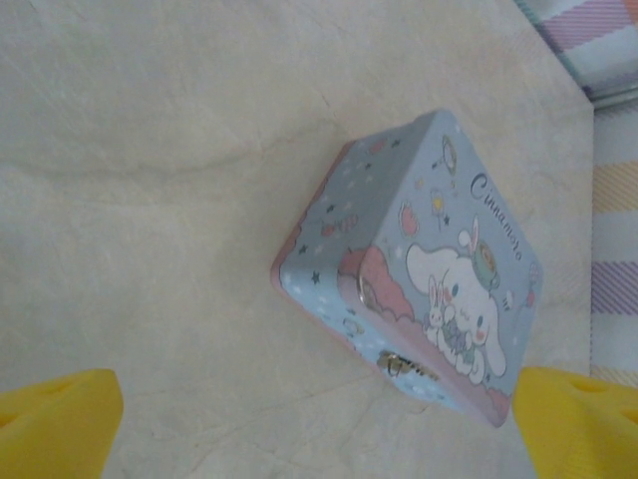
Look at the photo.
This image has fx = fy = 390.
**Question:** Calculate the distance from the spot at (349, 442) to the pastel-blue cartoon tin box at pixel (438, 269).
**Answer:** That's roughly 142 millimetres.

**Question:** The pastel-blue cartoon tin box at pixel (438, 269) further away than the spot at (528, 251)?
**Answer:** no

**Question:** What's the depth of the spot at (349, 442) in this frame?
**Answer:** That's 267 millimetres.

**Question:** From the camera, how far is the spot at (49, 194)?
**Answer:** Approximately 162 millimetres.

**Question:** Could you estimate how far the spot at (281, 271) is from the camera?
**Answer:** It's roughly 222 millimetres from the lens.

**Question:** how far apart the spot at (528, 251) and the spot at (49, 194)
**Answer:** About 297 millimetres apart.

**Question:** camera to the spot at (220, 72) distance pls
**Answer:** 215 millimetres or so.

